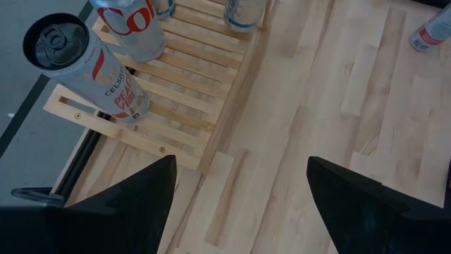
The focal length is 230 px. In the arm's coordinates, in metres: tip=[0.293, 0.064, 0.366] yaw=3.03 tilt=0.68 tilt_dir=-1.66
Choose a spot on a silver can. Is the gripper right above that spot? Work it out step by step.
Silver can: at (243, 11)
Where the gripper would land: (235, 198)
Gap right in the image ~ 0.010 m
Gap up in the image ~ 0.245 m
Image right, in the arm's axes = (cos(yaw), sin(yaw)) = (cos(3.03), sin(3.03)) = (-0.994, 0.111)
Image up, in the arm's axes = (-sin(yaw), cos(yaw)) = (-0.111, -0.994)
Move = gap right * image right + gap up * image up = 0.010 * (-0.994, 0.111) + 0.245 * (-0.111, -0.994) = (-0.037, -0.242) m
New position = tip + move = (0.293, 0.064) + (-0.037, -0.242) = (0.256, -0.178) m
Length of the move = sqrt((-0.037)**2 + (-0.242)**2) = 0.245 m
Lined up (within 0.02 m)? 0.245 >= 0.02, so no
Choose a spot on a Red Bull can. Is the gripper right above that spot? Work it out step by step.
Red Bull can: at (163, 13)
Where the gripper would land: (235, 198)
Gap right in the image ~ -0.114 m
Gap up in the image ~ 0.274 m
Image right, in the arm's axes = (cos(yaw), sin(yaw)) = (cos(3.03), sin(3.03)) = (-0.994, 0.111)
Image up, in the arm's axes = (-sin(yaw), cos(yaw)) = (-0.111, -0.994)
Move = gap right * image right + gap up * image up = -0.114 * (-0.994, 0.111) + 0.274 * (-0.111, -0.994) = (0.083, -0.285) m
New position = tip + move = (0.293, 0.064) + (0.083, -0.285) = (0.376, -0.221) m
Length of the move = sqrt(0.083**2 + (-0.285)**2) = 0.297 m
Lined up (within 0.02 m)? 0.297 >= 0.02, so no
